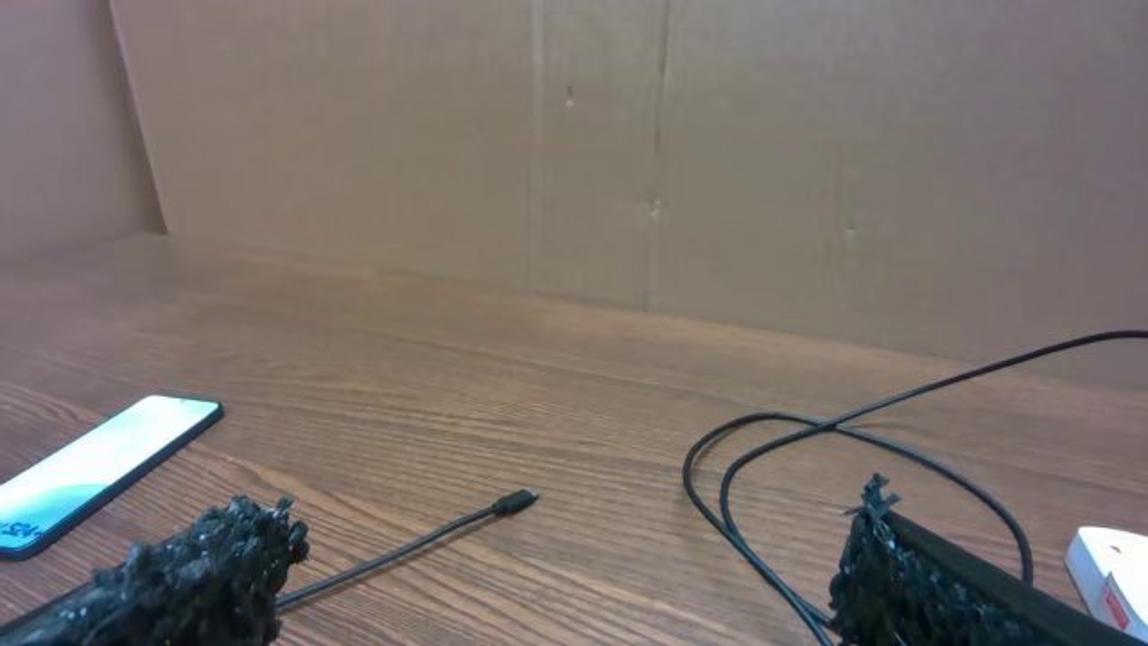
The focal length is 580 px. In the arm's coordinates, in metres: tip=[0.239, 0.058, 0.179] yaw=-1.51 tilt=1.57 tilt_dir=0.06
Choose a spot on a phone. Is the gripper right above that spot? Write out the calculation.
Phone: pixel (81, 476)
Going straight down, the gripper lands: below the picture
Gap right in the picture ~ -0.323 m
Gap up in the picture ~ 0.232 m
Picture right, in the arm's axes = (cos(yaw), sin(yaw)) = (cos(-1.51), sin(-1.51)) = (0.061, -0.998)
Picture up, in the arm's axes = (-sin(yaw), cos(yaw)) = (0.998, 0.061)
Move = gap right * picture right + gap up * picture up = -0.323 * (0.061, -0.998) + 0.232 * (0.998, 0.061) = (0.212, 0.337) m
Goal = tip + move = (0.239, 0.058) + (0.212, 0.337) = (0.451, 0.395) m
Distance to move = sqrt(0.212**2 + 0.337**2) = 0.398 m
Lined up (within 0.02 m)? 0.398 >= 0.02, so no
